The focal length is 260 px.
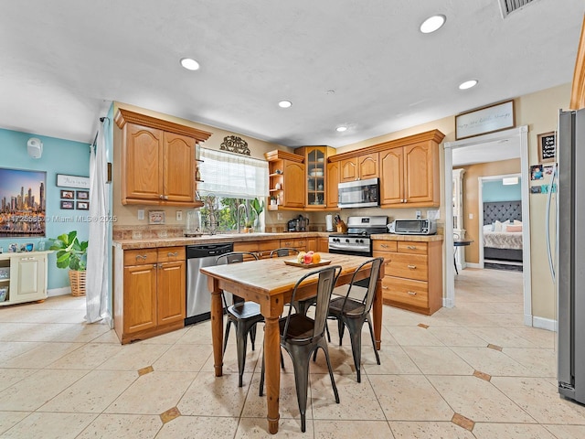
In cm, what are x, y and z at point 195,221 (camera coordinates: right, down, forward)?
(-134, 3, 362)

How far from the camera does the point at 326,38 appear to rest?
6.72ft

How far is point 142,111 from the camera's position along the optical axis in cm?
319

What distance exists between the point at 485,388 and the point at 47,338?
12.9ft

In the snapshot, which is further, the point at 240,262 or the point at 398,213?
the point at 398,213

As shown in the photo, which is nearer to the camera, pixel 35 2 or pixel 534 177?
pixel 35 2

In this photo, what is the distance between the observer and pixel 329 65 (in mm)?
2393

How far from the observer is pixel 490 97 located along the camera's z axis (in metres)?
3.03

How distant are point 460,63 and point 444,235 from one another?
2124 mm

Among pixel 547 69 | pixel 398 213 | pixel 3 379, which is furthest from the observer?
pixel 398 213

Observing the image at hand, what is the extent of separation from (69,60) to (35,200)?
2821 millimetres

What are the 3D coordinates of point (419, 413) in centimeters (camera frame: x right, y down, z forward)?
(77, 118, 160)

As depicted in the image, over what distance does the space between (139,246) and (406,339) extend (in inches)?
109

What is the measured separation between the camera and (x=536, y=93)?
2.92 m

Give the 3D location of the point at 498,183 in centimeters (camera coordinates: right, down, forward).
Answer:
(612, -107, 782)

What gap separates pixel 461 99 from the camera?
10.1 ft

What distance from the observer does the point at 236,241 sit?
330cm

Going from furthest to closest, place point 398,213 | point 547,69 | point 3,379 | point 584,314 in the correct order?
point 398,213 > point 547,69 > point 3,379 > point 584,314

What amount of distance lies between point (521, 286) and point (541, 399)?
12.2ft

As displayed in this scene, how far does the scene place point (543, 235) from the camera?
286 centimetres

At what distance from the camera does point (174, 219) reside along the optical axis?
3422mm

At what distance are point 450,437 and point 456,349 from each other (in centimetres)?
117

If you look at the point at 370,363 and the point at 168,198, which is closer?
the point at 370,363
